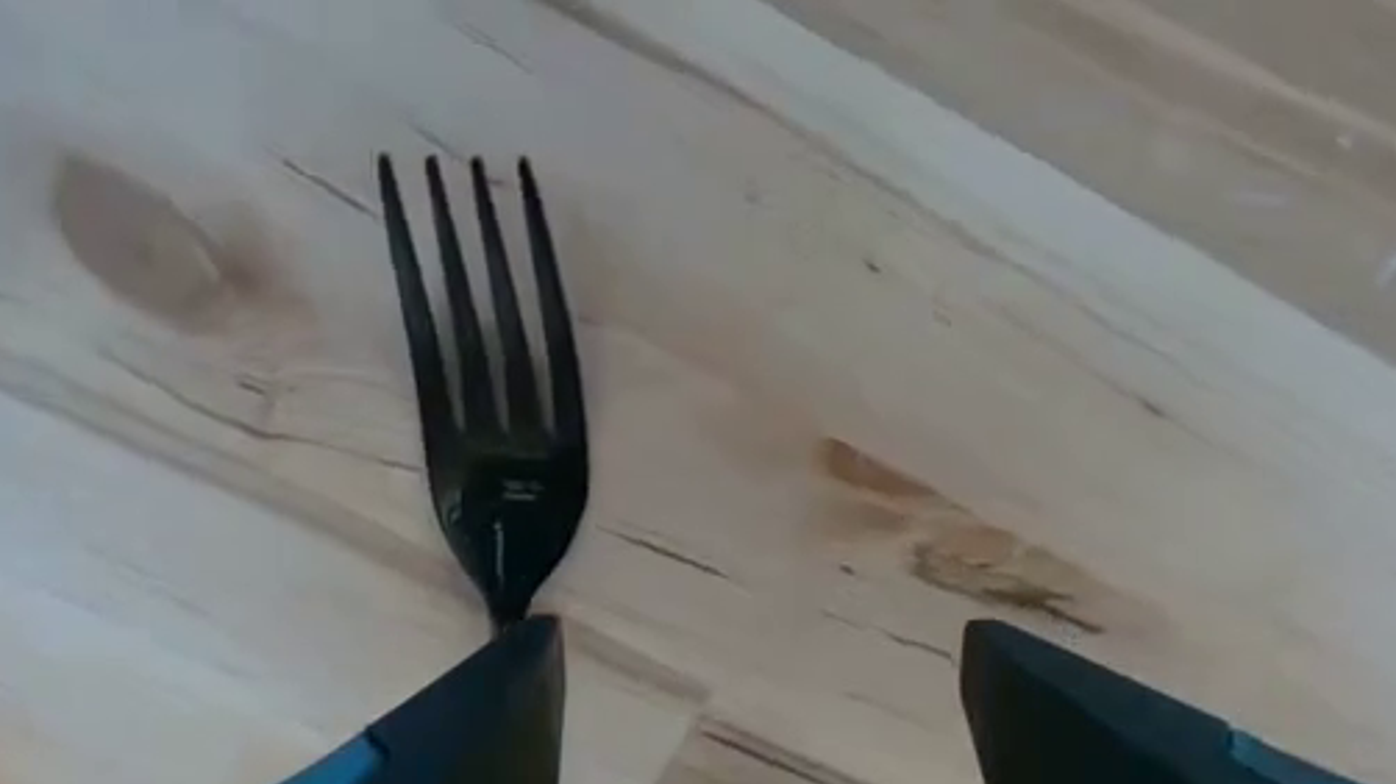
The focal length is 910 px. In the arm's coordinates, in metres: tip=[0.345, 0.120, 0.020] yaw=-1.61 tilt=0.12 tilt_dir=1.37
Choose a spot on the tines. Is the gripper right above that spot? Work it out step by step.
Tines: at (485, 387)
Where the gripper would land: (794, 566)
Offset right in the image ≈ -0.045 m
Offset up in the image ≈ 0.026 m
Image right, in the arm's axes = (cos(yaw), sin(yaw)) = (cos(-1.61), sin(-1.61)) = (-0.039, -0.999)
Image up, in the arm's axes = (-sin(yaw), cos(yaw)) = (0.999, -0.039)
Move = offset right × image right + offset up × image up = -0.045 × (-0.039, -0.999) + 0.026 × (0.999, -0.039) = (0.028, 0.044) m
Goal = tip + move = (0.345, 0.120) + (0.028, 0.044) = (0.373, 0.164) m
Length of the move = √(0.028² + 0.044²) = 0.052 m
Lined up (within 0.02 m)? 0.052 ≥ 0.02, so no
